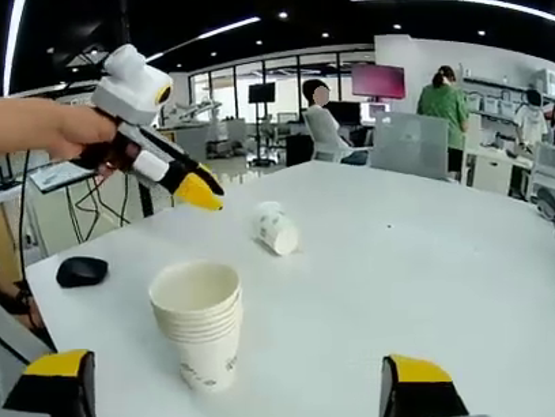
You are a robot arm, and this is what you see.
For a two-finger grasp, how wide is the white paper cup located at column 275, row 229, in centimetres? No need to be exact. Probably around 6 centimetres.
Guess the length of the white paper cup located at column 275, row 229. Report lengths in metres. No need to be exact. I'd say 0.10 metres.
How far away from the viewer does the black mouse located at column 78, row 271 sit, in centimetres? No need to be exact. Maybe 42 centimetres.
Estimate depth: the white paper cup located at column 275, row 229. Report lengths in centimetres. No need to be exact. That's 47 centimetres.
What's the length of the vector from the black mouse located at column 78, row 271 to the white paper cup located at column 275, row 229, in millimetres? About 338 millimetres, straight-line.
